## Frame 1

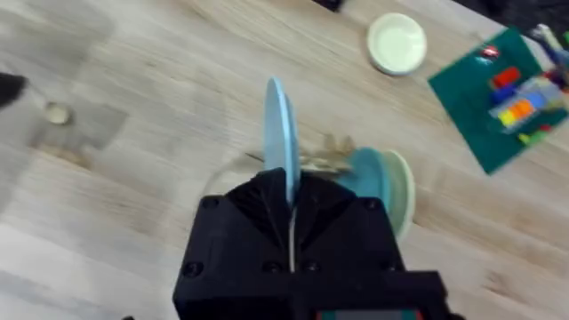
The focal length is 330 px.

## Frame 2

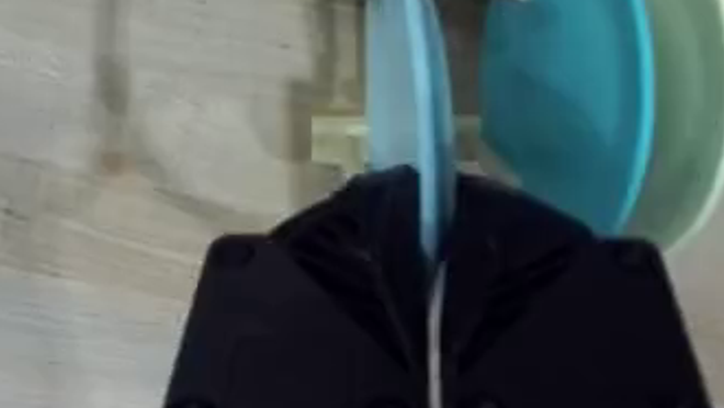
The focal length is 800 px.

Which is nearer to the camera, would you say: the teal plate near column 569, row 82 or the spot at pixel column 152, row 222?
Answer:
the teal plate near column 569, row 82
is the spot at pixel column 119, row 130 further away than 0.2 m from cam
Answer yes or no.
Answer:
yes
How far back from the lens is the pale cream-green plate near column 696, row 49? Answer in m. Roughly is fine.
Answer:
0.21 m
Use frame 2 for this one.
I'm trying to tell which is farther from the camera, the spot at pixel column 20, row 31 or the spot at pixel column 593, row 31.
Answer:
the spot at pixel column 20, row 31
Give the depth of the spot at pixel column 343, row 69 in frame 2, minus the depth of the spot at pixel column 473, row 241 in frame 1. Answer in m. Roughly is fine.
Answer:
-0.13 m
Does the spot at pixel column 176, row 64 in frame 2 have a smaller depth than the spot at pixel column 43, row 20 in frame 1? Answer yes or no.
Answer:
yes
